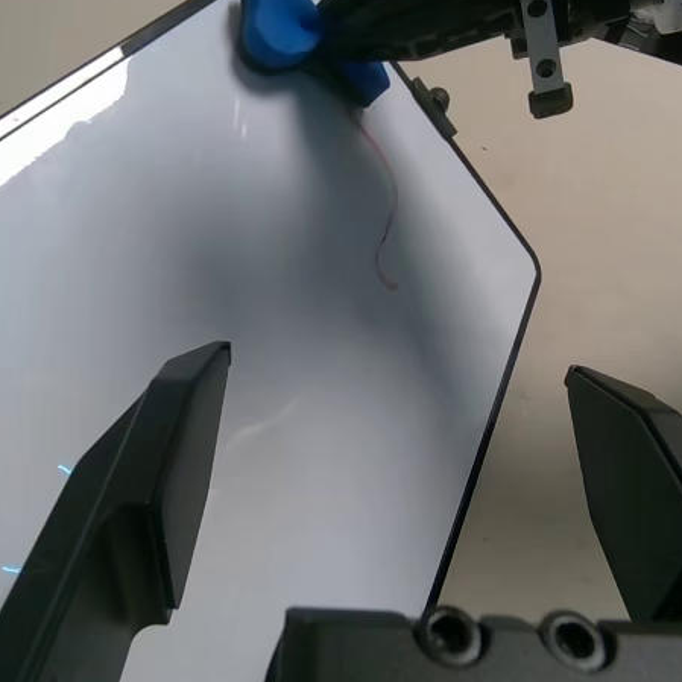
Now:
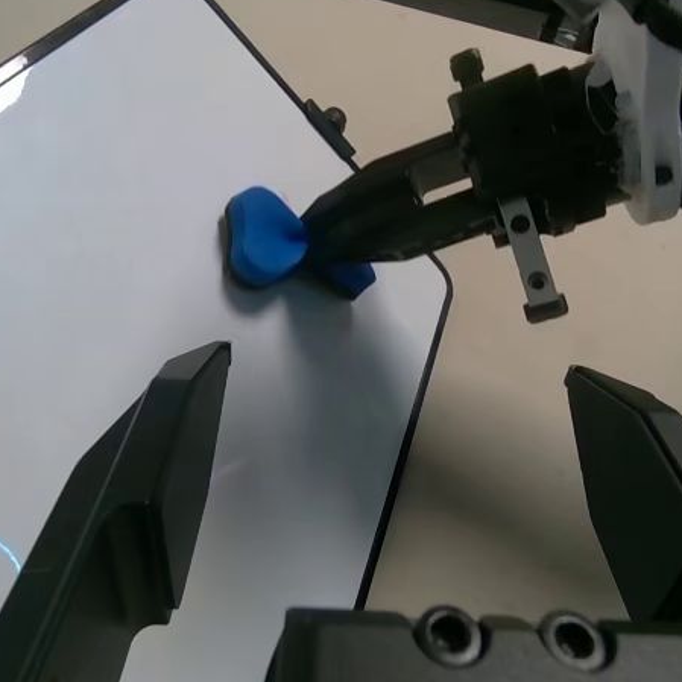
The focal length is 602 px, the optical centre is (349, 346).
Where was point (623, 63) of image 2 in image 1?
out of view
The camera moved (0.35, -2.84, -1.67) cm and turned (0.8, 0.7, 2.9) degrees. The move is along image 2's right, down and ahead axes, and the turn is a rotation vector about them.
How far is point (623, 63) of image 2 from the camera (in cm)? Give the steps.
Match in image 1: out of view, so can't triangulate
Depth by eye ≈ 19.4 cm
